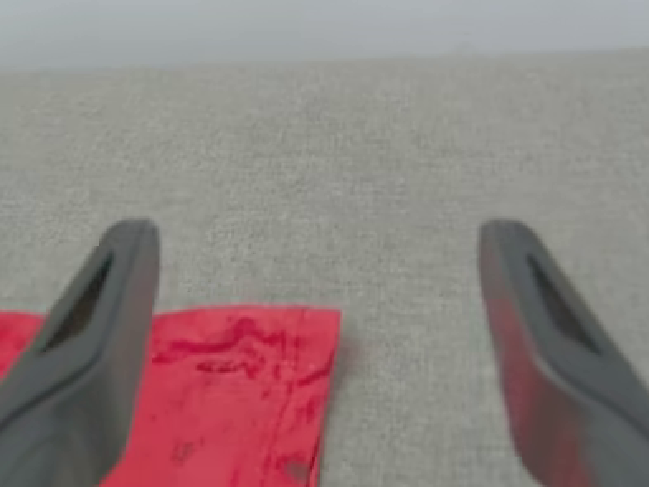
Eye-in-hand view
Which has the lower depth value, the point at column 283, row 103 or the point at column 636, row 269? Reply in plain English.
Answer: the point at column 636, row 269
Estimate depth: the point at column 334, row 258. Reply in plain English.
Answer: Somewhere near 32.0 cm.
The point at column 464, row 121 is how far from the camera? Reply in plain English.
Answer: It's roughly 39.1 cm from the lens.
How far are the point at column 283, row 103 and the point at column 334, row 258 from each other? Reply in plain English.
Answer: Roughly 13.4 cm.
Which would the camera see as farther away: the point at column 202, row 476 or the point at column 104, row 89? Reply in plain English.
Answer: The point at column 104, row 89, it's more distant.
How far away does the point at column 565, row 99 sit from the point where this was shot? Reply in plain English.
Answer: 39.8 cm, roughly.
